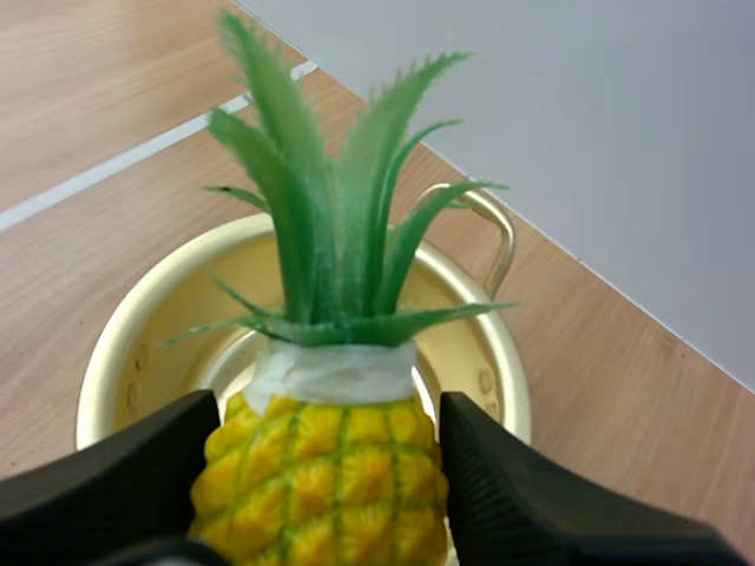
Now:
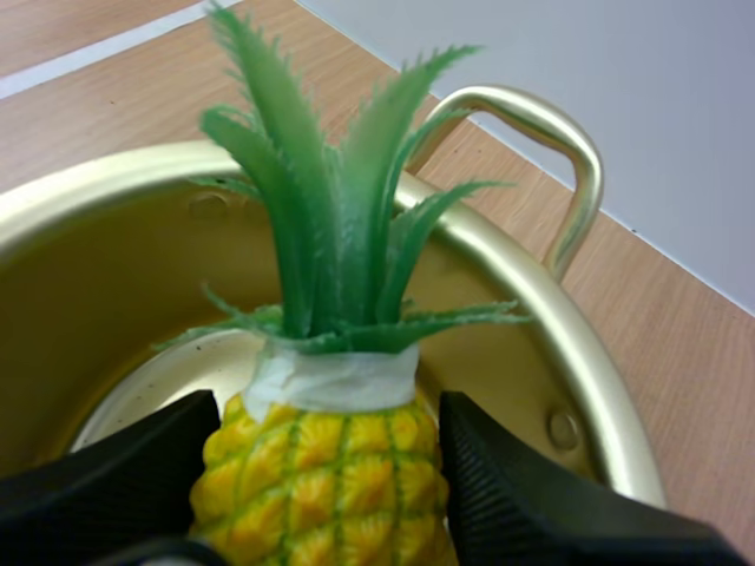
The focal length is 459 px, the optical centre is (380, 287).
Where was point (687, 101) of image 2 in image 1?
[603, 175]
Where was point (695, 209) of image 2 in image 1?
[617, 246]
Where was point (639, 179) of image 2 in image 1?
[580, 224]
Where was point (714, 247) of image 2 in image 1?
[632, 273]
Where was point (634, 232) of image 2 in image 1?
[579, 261]
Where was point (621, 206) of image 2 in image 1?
[570, 242]
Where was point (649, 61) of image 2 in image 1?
[577, 147]
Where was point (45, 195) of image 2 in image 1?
[210, 242]
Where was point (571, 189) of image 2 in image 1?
[534, 228]
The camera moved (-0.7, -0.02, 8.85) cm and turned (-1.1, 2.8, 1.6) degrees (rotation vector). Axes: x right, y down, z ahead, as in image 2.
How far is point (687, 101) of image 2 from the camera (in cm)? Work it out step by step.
In image 1: (603, 175)
Lens distortion: small
Corrected for the turn = (603, 175) rotated by (1.1, -2.8, -1.6) degrees = (574, 162)
Disparity in x = 574 − 687 = -113 px
Pixels from centre = 574 − 380 = 194 px
Depth = (focal length × move right − pixels from centre × move ahead) ÷ disparity = (459 × (-0.7) − 194 × 8.85) ÷ (-113) = (-321.3 − 1716.9) ÷ (-113) = -2038.2 ÷ (-113) = 18.0 cm
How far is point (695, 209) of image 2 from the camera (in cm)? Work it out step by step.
In image 1: (617, 246)
Lens distortion: small
Corrected for the turn = (617, 246) rotated by (1.1, -2.8, -1.6) degrees = (588, 232)
Disparity in x = 588 − 695 = -107 px
Pixels from centre = 588 − 380 = 208 px
Depth = (focal length × move right − pixels from centre × move ahead) ÷ disparity = (459 × (-0.7) − 208 × 8.85) ÷ (-107) = (-321.3 − 1840.8) ÷ (-107) = -2162.1 ÷ (-107) = 20.2 cm
